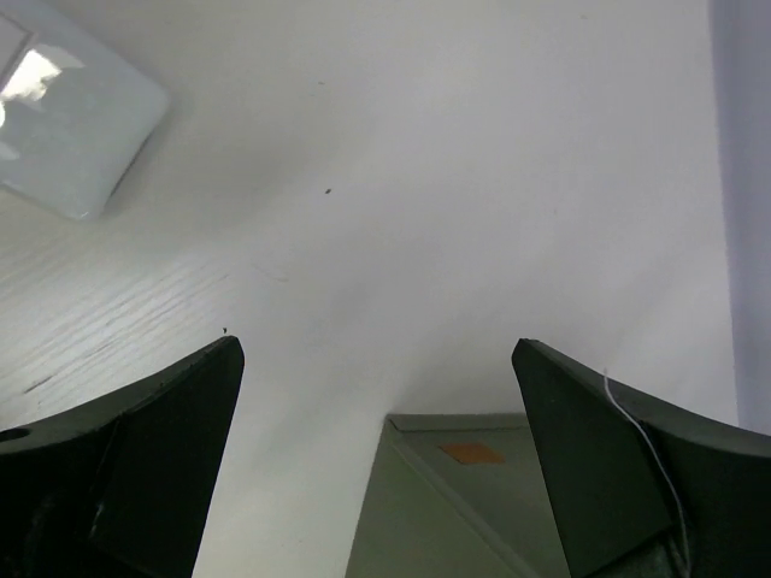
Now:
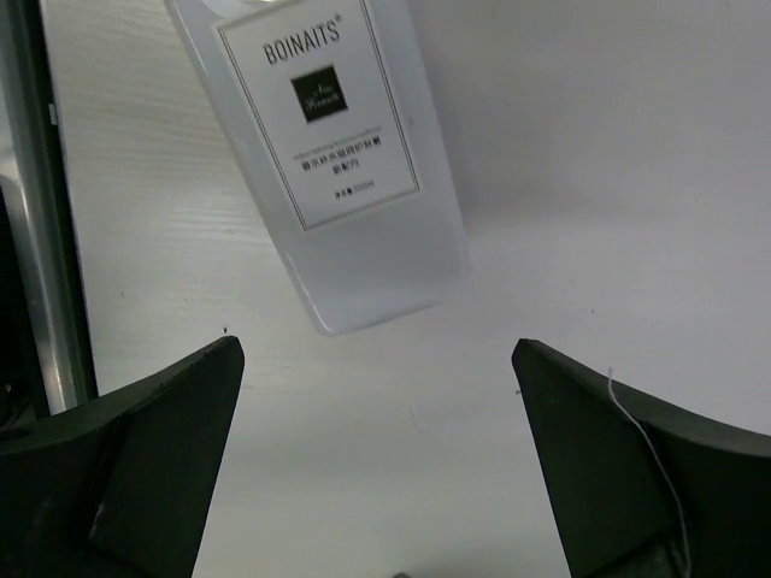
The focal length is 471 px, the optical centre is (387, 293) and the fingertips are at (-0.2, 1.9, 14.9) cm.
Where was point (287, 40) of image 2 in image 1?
out of view
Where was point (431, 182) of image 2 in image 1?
[40, 22]
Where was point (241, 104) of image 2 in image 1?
out of view
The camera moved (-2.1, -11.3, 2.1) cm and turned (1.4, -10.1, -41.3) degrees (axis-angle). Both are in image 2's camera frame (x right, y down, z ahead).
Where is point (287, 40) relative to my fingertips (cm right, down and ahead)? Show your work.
In image 1: out of view, so can't triangulate
Depth ~ 14.6 cm
Right of the camera = (x - centre x) * depth / focal length = (287 - 387) * 14.6 / 471 = -3.1 cm
Down from the camera = (y - centre y) * depth / focal length = (40 - 293) * 14.6 / 471 = -7.8 cm
From the fingertips = (right, down, depth) - fingertips = (-3.1, -7.8, 14.6) - (-0.2, 1.9, 14.9) = (-2.9, -9.7, -0.3) cm
Between the fingers? no
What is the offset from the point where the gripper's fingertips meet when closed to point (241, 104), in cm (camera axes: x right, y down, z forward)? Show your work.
In image 1: out of view, so can't triangulate
Depth ~ 15.3 cm
Right of the camera = (x - centre x) * depth / focal length = (241 - 387) * 15.3 / 471 = -4.7 cm
Down from the camera = (y - centre y) * depth / focal length = (104 - 293) * 15.3 / 471 = -6.1 cm
From the fingertips = (right, down, depth) - fingertips = (-4.7, -6.1, 15.3) - (-0.2, 1.9, 14.9) = (-4.5, -8.0, 0.4) cm
Between the fingers? no
